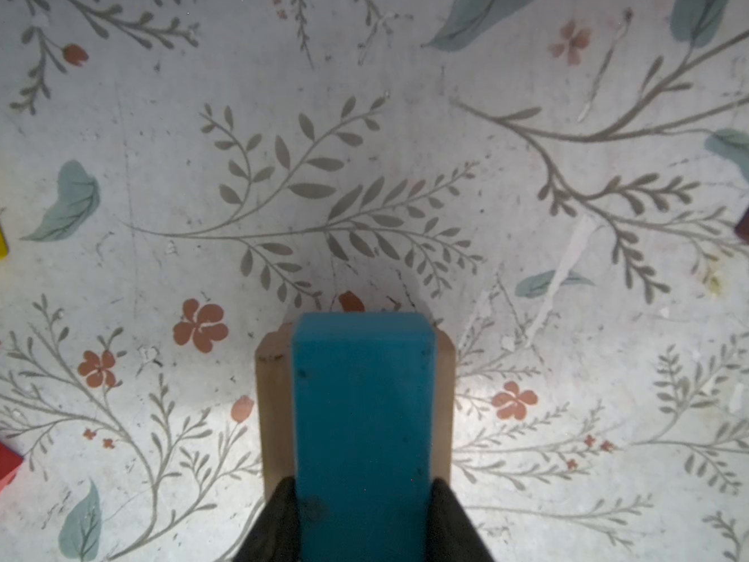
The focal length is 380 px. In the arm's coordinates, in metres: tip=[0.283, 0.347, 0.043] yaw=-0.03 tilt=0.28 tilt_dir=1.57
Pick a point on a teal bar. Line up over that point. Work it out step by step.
Teal bar: pixel (362, 449)
Where the gripper would land: (361, 498)
Offset right in the picture ≈ 0.000 m
Offset up in the picture ≈ 0.023 m
Picture right, in the arm's axes = (cos(yaw), sin(yaw)) = (cos(-0.03), sin(-0.03)) = (1.000, -0.030)
Picture up, in the arm's axes = (-sin(yaw), cos(yaw)) = (0.030, 1.000)
Move = offset right * picture right + offset up * picture up = 0.000 * (1.000, -0.030) + 0.023 * (0.030, 1.000) = (0.001, 0.023) m
New position = tip + move = (0.283, 0.347) + (0.001, 0.023) = (0.284, 0.370) m
Length of the move = sqrt(0.001^2 + 0.023^2) = 0.023 m
Lined up already (within 0.02 m)? 0.023 >= 0.02, so no
